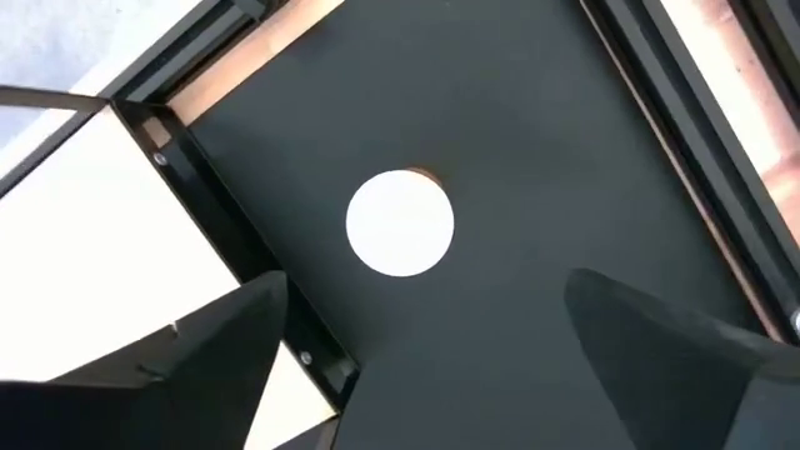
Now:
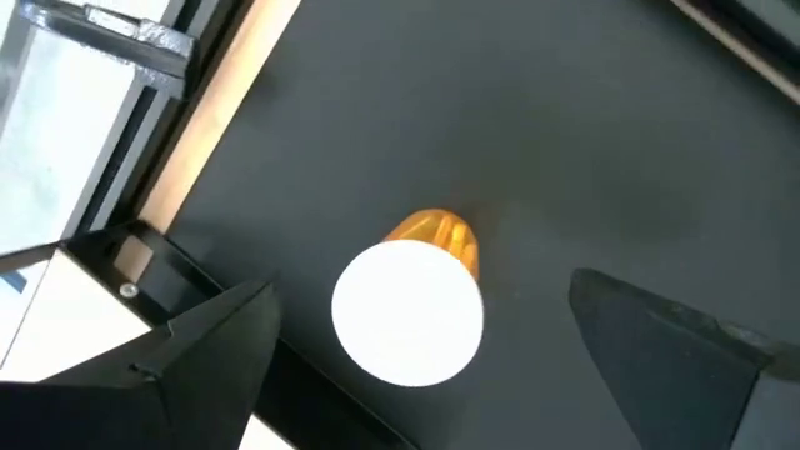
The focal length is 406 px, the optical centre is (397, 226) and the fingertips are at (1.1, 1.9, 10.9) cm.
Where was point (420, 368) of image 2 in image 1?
[403, 257]
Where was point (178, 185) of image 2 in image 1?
[213, 89]
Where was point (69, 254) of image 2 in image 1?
[117, 111]
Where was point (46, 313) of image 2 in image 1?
[78, 158]
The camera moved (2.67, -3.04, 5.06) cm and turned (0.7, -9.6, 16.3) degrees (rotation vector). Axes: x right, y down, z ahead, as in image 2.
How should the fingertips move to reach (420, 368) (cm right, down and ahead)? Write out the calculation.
In image 1: (403, 257)
Lens distortion: small
Corrected for the turn = (403, 257) rotated by (-0.7, 9.6, -16.3) degrees = (480, 250)
Shift in y = 250 − 368 = -118 px
Pixels from centre = 250 − 226 = 24 px
Depth = (focal length × move down − pixels from centre × move ahead) ÷ shift = (406 × (-3.04) − 24 × 5.06) ÷ (-118) = (-1234.24 − 121.44) ÷ (-118) = -1355.68 ÷ (-118) = 11.5 cm
Right of the camera = (x − centre x) × depth ÷ focal length = (420 − 397) × 11.5 ÷ 406 = 0.7 cm
Down from the camera = (y − centre y) × depth ÷ focal length = (368 − 226) × 11.5 ÷ 406 = 4.0 cm
From the fingertips = (right, down, depth) − fingertips = (0.7, 4.0, 11.5) − (1.1, 1.9, 10.9) = (-0.4, 2.1, 0.6) cm
Between the fingers? no
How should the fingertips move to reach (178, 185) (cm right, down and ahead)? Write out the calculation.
In image 1: (213, 89)
Lens distortion: small
Corrected for the turn = (213, 89) rotated by (-0.7, 9.6, -16.3) degrees = (262, 147)
Shift in x = 262 − 178 = 84 px
Pixels from centre = 262 − 397 = -135 px
Depth = (focal length × move right − pixels from centre × move ahead) ÷ shift = (406 × 2.67 − (-135) × 5.06) ÷ 84 = (1084.02 − (-683.1)) ÷ 84 = 1767.12 ÷ 84 = 21.0 cm
Right of the camera = (x − centre x) × depth ÷ focal length = (178 − 397) × 21.0 ÷ 406 = -11.3 cm
Down from the camera = (y − centre y) × depth ÷ focal length = (185 − 226) × 21.0 ÷ 406 = -2.1 cm
From the fingertips = (right, down, depth) − fingertips = (-11.3, -2.1, 21.0) − (1.1, 1.9, 10.9) = (-12.4, -4.0, 10.1) cm
Between the fingers? no
